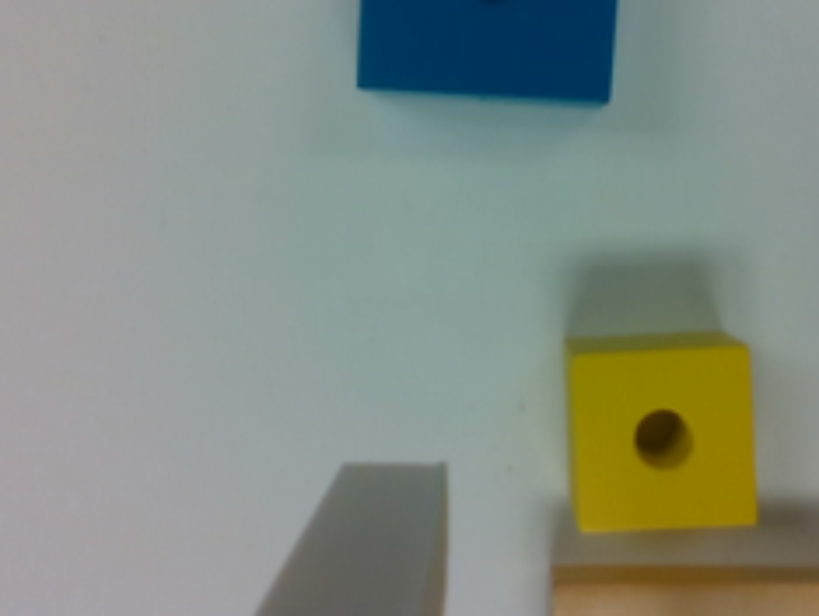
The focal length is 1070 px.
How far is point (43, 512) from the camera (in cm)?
31.5
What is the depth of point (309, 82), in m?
0.312
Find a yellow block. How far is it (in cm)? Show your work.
Location: (659, 404)
Edge pixels: (657, 339), (665, 528)
Apparent size = √((665 − 657)² + (528 − 339)²) = 189 px
True size ≈ 5.0 cm
Distance = focal length × true size / apparent size = 1070 × 5.0 / 189 = 28.3 cm
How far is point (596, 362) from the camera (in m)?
0.287
